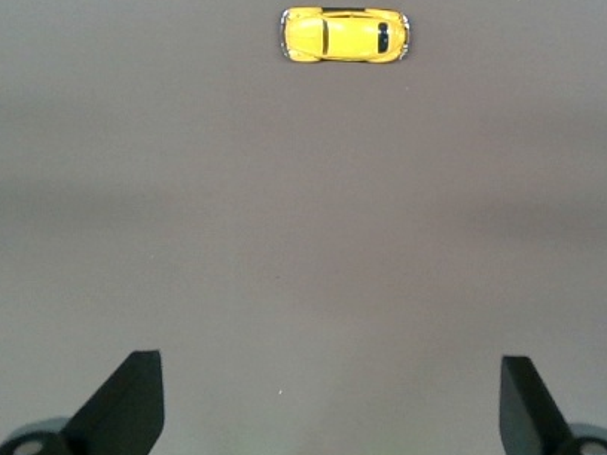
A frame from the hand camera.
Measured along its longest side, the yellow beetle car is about 11.4 cm.
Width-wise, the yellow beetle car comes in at 4.6 cm.
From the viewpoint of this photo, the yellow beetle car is 49.3 cm away.
